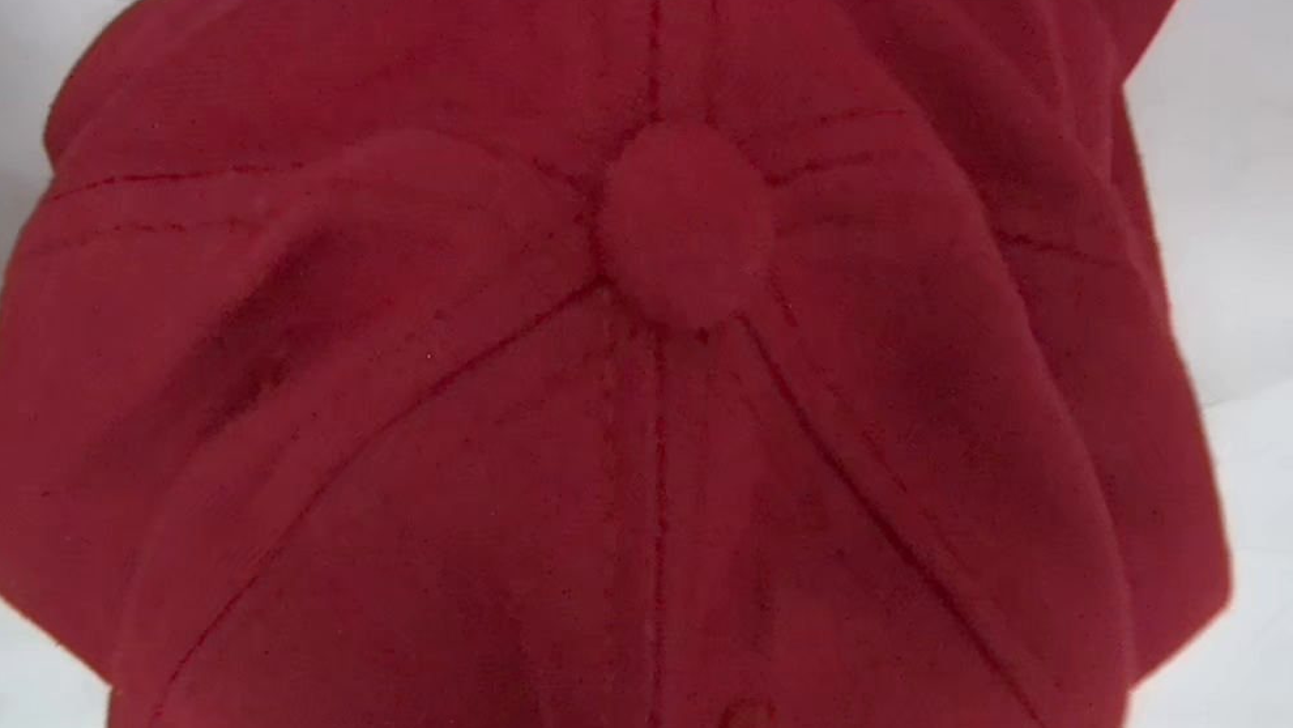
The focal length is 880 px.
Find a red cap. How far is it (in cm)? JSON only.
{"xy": [593, 418], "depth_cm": 9.4}
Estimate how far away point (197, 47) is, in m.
0.12
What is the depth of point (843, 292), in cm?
10.0
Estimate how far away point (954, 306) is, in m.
0.10
